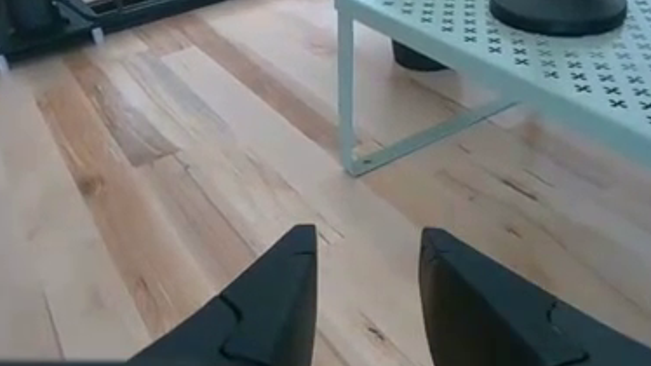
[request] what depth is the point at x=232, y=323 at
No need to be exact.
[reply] 7cm, roughly.
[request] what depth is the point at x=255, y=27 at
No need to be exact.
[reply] 64cm, roughly.
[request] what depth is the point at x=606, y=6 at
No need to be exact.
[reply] 27cm, roughly.
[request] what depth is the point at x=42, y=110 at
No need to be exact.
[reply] 52cm, roughly.
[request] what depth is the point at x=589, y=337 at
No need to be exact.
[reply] 7cm, roughly.
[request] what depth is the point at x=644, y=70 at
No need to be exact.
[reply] 24cm, roughly.
